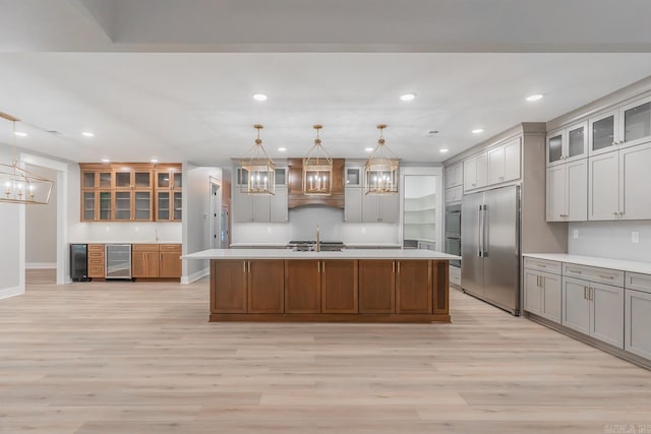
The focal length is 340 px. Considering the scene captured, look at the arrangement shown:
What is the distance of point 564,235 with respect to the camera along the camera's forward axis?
464 cm

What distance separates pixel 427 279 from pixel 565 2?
3144 mm

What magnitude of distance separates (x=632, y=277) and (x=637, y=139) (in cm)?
134

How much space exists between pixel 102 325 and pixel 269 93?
3448 mm

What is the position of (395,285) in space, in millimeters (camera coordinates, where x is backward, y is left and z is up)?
(-4445, -899, -879)

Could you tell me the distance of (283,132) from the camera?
498cm

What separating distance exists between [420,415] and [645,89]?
11.6 feet

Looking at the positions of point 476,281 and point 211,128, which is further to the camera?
point 476,281

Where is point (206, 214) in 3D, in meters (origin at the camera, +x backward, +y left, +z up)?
(-8.48, 2.92, 0.05)

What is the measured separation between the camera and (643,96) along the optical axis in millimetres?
3244

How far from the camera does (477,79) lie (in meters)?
3.14

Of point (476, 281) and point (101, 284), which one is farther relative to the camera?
point (101, 284)

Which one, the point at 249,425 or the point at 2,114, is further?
the point at 2,114

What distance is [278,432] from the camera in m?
2.08

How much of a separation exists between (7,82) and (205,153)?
3.47 m

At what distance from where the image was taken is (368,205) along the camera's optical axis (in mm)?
7176

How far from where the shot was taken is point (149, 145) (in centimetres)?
594

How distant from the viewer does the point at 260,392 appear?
256 cm

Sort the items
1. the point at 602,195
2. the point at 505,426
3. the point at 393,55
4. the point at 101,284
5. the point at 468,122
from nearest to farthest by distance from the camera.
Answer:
the point at 505,426
the point at 393,55
the point at 602,195
the point at 468,122
the point at 101,284

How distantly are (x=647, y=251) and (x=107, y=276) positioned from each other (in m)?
8.96

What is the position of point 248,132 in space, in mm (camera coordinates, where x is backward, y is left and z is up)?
(-4980, 1110, 1220)

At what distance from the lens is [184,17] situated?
2.16 m

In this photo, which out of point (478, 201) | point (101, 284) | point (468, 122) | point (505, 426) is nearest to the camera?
point (505, 426)
